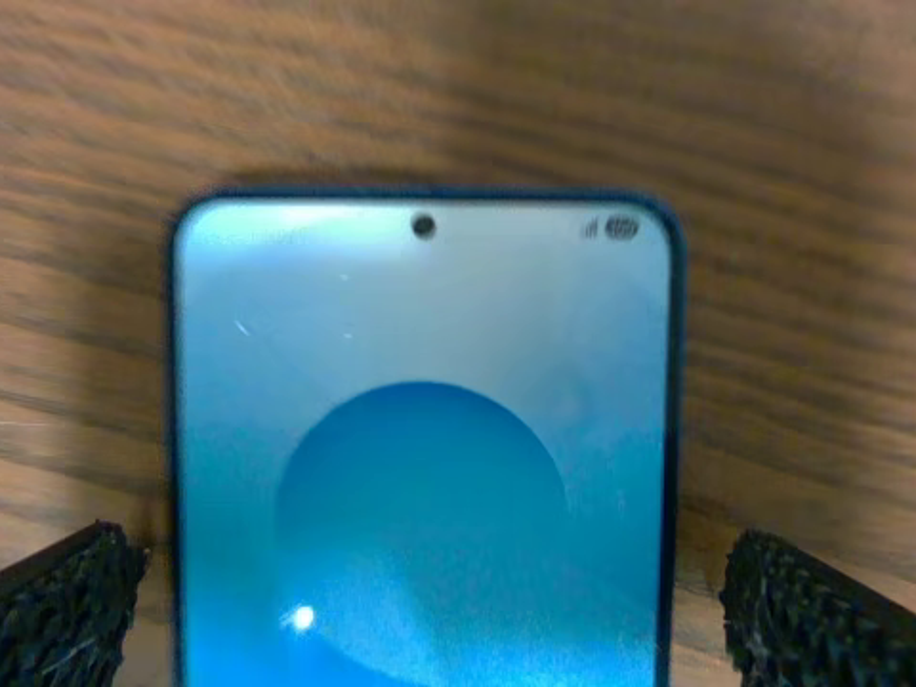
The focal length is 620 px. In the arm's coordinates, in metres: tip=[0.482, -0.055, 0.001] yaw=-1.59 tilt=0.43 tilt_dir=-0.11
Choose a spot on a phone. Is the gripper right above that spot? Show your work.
Phone: at (428, 331)
Spot straight below the gripper: (429, 563)
Gap right in the picture ≈ -0.001 m
Gap up in the picture ≈ 0.036 m
Picture right, in the arm's axes = (cos(yaw), sin(yaw)) = (cos(-1.59), sin(-1.59)) = (-0.019, -1.000)
Picture up, in the arm's axes = (-sin(yaw), cos(yaw)) = (1.000, -0.019)
Move = gap right * picture right + gap up * picture up = -0.001 * (-0.019, -1.000) + 0.036 * (1.000, -0.019) = (0.036, 0.000) m
New position = tip + move = (0.482, -0.055) + (0.036, 0.000) = (0.518, -0.055) m
Length of the move = sqrt(0.036^2 + 0.000^2) = 0.036 m
Lined up (within 0.02 m)? 0.036 >= 0.02, so no
